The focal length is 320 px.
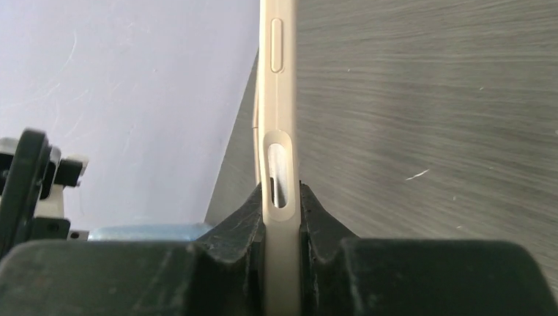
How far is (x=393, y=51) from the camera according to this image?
14.02 inches

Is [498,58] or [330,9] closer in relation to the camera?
[498,58]

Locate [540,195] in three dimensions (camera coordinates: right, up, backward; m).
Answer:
(0.190, -0.027, -0.221)

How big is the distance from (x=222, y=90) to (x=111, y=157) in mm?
263

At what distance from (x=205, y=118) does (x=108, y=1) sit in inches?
10.82

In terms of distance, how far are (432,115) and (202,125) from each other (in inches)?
20.29

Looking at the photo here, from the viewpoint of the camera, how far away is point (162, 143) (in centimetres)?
67.3

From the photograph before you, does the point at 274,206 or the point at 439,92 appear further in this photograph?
the point at 439,92

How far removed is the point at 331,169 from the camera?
40.0 centimetres

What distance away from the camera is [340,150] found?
1.293ft

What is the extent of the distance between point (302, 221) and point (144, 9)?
0.631 m

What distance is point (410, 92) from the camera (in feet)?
1.073

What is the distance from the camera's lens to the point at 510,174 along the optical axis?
0.239 m

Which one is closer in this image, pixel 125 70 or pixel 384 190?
pixel 384 190

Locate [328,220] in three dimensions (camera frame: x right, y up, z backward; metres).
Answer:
(0.015, -0.019, -0.097)

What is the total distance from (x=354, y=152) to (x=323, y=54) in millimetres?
171

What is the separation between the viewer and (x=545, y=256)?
21.2 centimetres

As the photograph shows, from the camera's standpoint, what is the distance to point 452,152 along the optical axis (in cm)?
27.9

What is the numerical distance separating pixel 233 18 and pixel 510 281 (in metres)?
0.728

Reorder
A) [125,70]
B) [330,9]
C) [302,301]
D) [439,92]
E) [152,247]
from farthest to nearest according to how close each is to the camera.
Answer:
1. [125,70]
2. [330,9]
3. [439,92]
4. [302,301]
5. [152,247]

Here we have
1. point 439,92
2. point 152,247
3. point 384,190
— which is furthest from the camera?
point 384,190

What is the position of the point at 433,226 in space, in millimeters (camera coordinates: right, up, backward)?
(140, -61, -280)

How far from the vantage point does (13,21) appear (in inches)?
19.90
